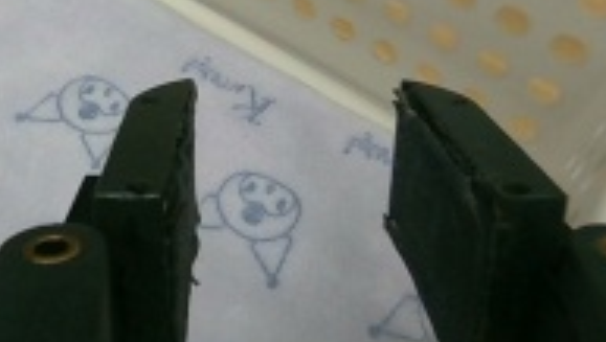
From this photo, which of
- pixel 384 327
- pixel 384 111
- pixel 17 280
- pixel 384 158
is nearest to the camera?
pixel 17 280

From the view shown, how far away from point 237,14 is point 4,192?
0.105m

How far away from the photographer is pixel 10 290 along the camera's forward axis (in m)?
0.064

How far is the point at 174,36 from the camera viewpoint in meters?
0.187

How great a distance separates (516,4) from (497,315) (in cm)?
11.2

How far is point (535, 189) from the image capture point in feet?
0.250

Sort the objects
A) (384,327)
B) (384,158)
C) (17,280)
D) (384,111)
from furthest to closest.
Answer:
(384,111) → (384,158) → (384,327) → (17,280)

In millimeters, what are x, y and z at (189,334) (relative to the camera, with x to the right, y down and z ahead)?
(-24, 34, 147)

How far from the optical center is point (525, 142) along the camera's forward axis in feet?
0.639

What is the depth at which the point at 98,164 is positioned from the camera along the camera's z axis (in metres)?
0.166

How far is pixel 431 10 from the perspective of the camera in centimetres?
18.6

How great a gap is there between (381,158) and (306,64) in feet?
0.226

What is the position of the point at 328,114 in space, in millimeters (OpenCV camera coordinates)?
(6, -15, 176)

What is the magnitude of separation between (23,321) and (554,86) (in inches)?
6.00

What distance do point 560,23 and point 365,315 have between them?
0.275 feet

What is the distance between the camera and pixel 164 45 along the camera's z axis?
0.607 feet

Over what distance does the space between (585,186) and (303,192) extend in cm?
6.1

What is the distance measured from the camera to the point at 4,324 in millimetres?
60

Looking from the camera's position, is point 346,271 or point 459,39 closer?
point 346,271

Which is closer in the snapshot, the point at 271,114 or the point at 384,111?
the point at 271,114

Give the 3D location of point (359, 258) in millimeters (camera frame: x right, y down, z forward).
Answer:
(12, 19, 154)

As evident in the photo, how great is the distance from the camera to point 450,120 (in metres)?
0.093

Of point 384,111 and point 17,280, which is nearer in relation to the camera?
point 17,280
